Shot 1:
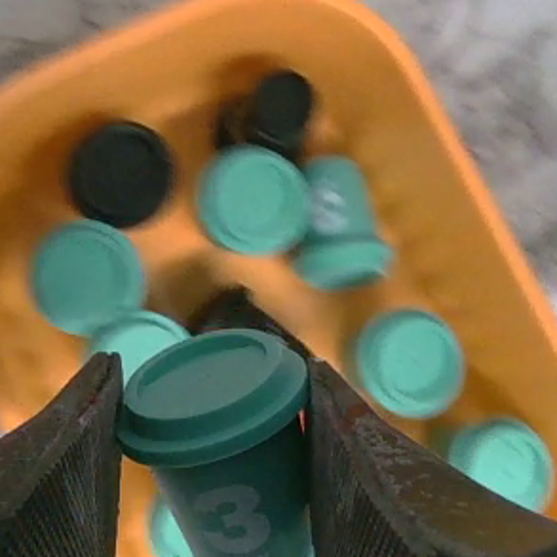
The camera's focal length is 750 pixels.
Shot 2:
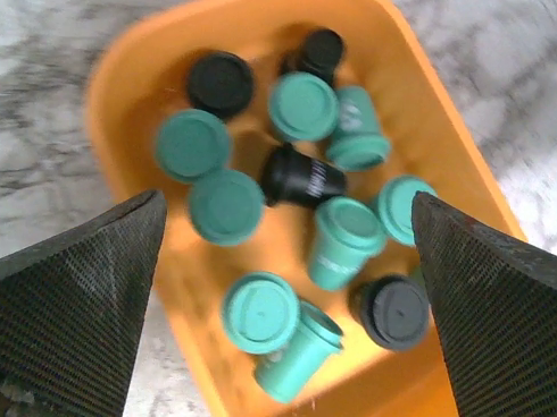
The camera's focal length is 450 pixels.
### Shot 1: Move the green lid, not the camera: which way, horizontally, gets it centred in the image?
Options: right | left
right

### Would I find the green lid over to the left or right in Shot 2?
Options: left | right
left

